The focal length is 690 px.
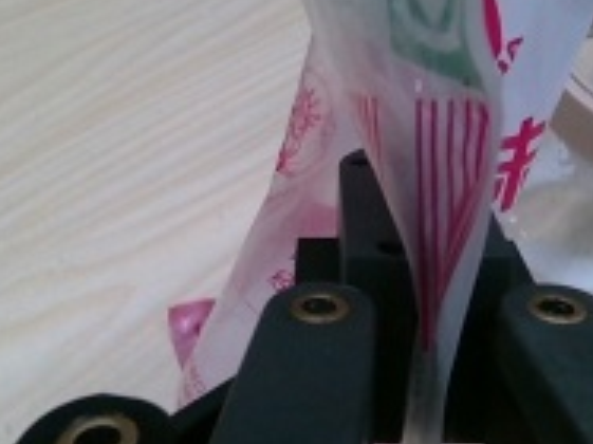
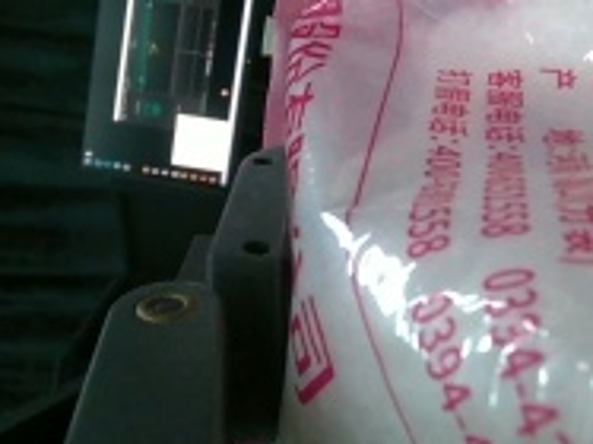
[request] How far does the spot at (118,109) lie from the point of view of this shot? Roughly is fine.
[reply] 158 centimeters
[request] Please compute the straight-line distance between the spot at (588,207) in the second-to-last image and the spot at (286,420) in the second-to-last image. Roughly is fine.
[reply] 19 centimeters
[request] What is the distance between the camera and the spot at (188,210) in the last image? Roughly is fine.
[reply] 175 centimeters
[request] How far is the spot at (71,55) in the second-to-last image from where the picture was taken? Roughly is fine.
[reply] 34 centimeters
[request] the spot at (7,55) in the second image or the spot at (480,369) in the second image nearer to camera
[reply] the spot at (480,369) in the second image
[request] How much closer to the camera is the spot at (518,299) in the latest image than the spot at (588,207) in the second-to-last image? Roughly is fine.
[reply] 15 centimeters
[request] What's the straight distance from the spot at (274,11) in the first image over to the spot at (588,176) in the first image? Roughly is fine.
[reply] 21 centimeters
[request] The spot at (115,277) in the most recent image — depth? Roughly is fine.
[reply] 193 centimeters
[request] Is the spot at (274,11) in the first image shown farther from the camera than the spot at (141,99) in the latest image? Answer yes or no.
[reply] no
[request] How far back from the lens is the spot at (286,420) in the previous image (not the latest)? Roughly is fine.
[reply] 6 centimeters
